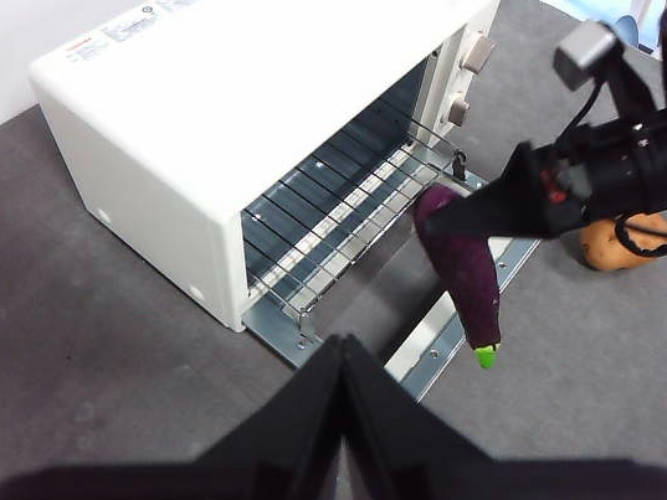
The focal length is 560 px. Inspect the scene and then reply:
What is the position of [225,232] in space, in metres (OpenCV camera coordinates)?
(-0.070, -0.011, 0.367)

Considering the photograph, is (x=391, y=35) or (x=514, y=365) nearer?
(x=391, y=35)

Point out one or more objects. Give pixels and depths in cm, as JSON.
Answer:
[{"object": "table", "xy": [47, 352], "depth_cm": 50.6}, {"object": "eggplant", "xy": [462, 266], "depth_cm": 39.4}, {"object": "oven", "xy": [268, 103], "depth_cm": 40.6}]

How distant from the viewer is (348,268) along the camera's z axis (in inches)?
22.66

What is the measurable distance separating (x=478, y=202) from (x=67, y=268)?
40.0 cm

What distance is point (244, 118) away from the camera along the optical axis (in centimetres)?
39.6

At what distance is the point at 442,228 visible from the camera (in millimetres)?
383

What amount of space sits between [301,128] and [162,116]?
0.316 ft

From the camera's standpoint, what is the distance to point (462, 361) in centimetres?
53.1

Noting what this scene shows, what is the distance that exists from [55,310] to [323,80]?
1.074 feet

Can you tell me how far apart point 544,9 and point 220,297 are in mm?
702

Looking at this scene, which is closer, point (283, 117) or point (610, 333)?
point (283, 117)

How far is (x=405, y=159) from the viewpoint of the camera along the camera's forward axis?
0.604 metres

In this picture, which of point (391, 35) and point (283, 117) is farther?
point (391, 35)

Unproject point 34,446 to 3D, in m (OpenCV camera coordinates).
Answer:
(-0.241, 0.158, 0.463)

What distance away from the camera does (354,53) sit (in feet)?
1.450

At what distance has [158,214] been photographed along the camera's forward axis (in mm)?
421

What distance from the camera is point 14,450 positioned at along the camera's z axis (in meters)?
0.460
